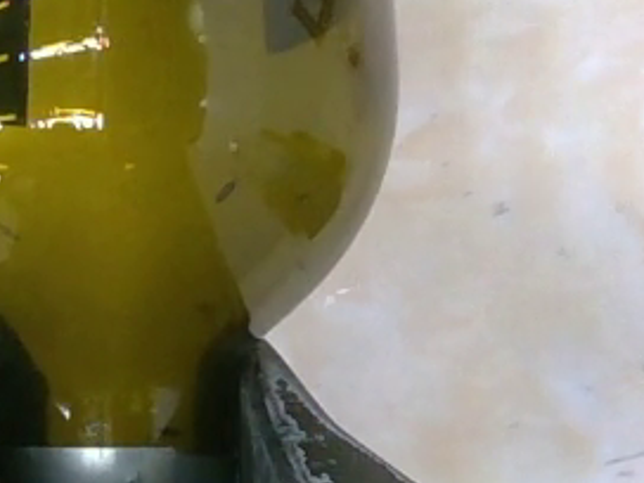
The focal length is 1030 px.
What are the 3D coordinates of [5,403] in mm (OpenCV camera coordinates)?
(-36, 19, 113)

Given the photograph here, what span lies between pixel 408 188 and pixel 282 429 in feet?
0.50

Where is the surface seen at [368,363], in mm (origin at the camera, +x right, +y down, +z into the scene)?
(10, 29, 251)

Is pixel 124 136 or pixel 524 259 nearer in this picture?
pixel 124 136

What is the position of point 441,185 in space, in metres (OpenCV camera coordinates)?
(0.027, -0.013, 0.253)

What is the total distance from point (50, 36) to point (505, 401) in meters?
0.18

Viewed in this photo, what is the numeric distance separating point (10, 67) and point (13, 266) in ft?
0.07

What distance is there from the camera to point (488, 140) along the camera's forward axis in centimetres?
25.4

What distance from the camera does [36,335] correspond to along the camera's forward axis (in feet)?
0.36

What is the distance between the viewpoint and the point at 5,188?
103mm

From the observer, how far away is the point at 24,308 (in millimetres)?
108

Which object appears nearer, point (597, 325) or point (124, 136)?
point (124, 136)

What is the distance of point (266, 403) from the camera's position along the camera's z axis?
114mm

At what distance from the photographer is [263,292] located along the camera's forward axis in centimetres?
11.7

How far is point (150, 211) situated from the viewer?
0.344ft

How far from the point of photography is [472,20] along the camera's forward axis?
254 mm

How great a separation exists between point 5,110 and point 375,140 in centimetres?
4.4

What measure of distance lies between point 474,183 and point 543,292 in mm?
30

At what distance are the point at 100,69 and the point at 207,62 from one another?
0.01 m

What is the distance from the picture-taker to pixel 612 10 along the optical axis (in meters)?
0.26
